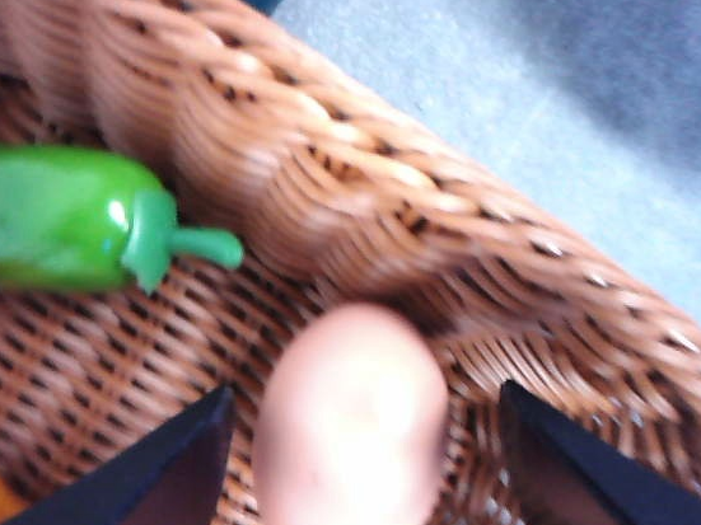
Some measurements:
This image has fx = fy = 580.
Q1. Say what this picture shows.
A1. A woven basket holds a smooth pinkish-brown egg-shaped object and a shiny green toy vegetable, with dark gripper fingers on either side of the egg shape.

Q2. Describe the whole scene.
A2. The camera looks down into a brown wicker basket, where two dark gripper fingers sit on either side of a pinkish-brown, egg-shaped object. A glossy green toy that looks like a pepper, with a darker green stem, lies to the left. Outside the basket is a blue-grey surface, and the picture is slightly blurry.

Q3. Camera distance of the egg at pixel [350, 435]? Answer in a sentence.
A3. Its depth is about 117 millimetres.

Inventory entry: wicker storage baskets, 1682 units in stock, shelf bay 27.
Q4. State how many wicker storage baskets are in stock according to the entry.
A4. 1682 units

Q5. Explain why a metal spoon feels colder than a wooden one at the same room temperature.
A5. Metal conducts heat away from your hand faster than wood does.

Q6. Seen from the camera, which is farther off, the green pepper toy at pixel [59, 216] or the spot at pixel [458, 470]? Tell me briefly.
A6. Probably the spot at pixel [458, 470].

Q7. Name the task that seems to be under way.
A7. Picking up an egg-shaped object

